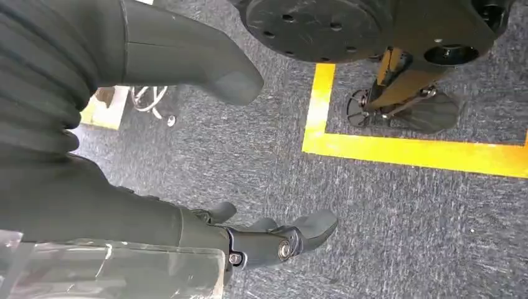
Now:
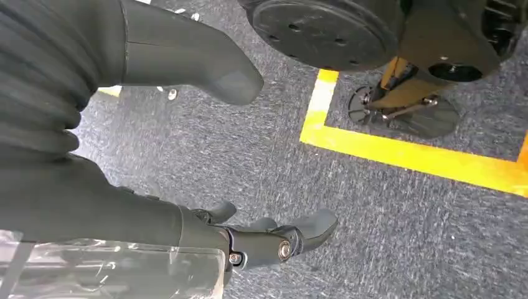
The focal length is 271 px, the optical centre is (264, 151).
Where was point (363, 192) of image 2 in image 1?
[373, 195]
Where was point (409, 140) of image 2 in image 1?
[412, 137]
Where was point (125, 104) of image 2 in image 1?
[125, 136]
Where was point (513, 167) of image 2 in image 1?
[522, 151]
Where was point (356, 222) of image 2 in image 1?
[370, 227]
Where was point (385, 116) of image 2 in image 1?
[384, 116]
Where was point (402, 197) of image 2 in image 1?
[413, 195]
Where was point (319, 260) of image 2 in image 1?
[336, 271]
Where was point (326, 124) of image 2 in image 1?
[327, 131]
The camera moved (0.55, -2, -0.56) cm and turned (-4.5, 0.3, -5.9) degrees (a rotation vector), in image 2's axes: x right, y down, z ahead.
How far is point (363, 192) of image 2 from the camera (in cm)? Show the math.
In image 1: (373, 195)
Lens distortion: small
Without the rotation = (373, 195) rotated by (4.5, -0.3, 5.9) degrees = (366, 184)
Disparity in y = 184 - 192 = -8 px, too small to triangulate
Estimated depth: about 66.8 cm
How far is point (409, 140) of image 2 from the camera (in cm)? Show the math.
In image 1: (412, 137)
Lens distortion: small
Without the rotation = (412, 137) rotated by (4.5, -0.3, 5.9) degrees = (413, 131)
Disparity in y = 131 - 140 = -9 px, too small to triangulate
Estimated depth: about 63.1 cm
